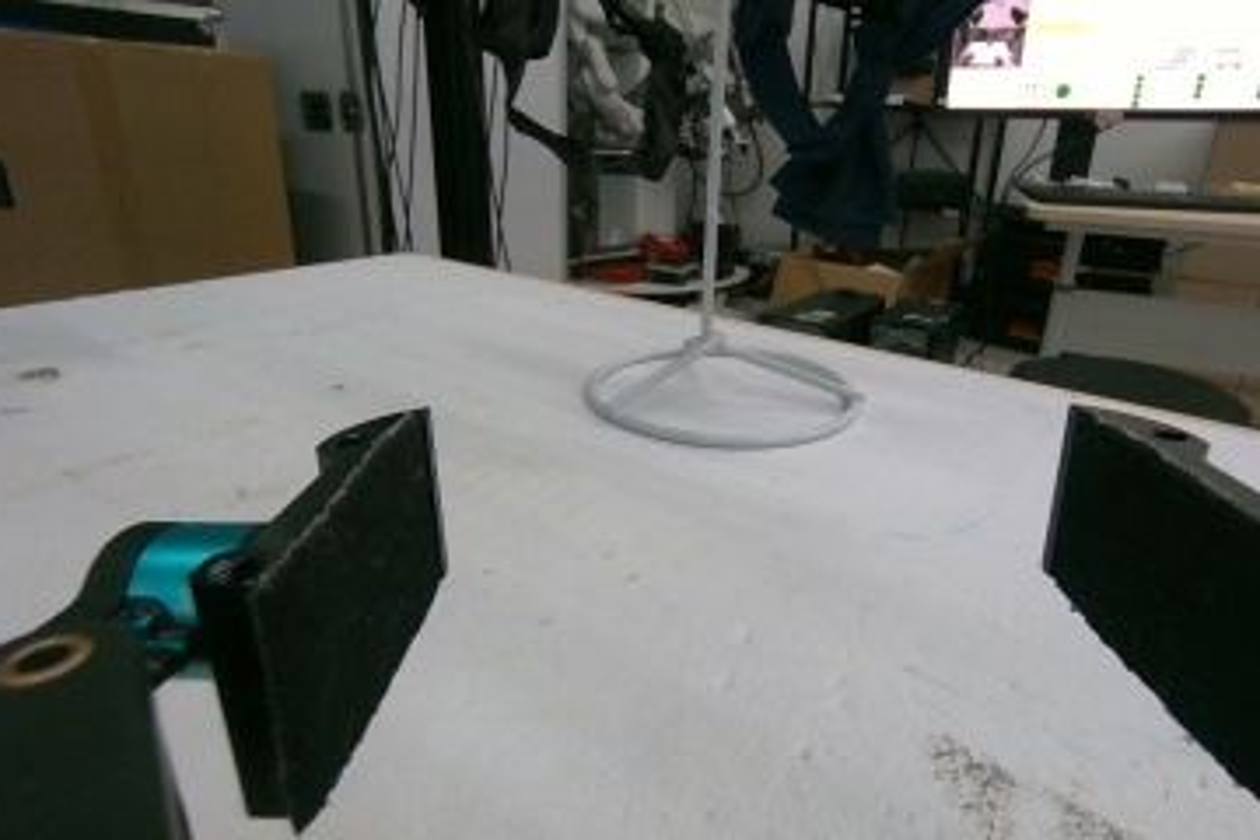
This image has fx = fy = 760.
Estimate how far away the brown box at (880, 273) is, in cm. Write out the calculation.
Physical size ~ 61.9 cm
Edge pixels: (774, 278), (952, 270)
Apparent size = sqrt((952 - 774)**2 + (278 - 270)**2) = 178 px
Depth = focal length * physical size / apparent size = 760 * 61.9 / 178 = 264.3 cm
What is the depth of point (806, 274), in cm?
271.9
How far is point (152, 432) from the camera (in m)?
0.327
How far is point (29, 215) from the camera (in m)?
1.595
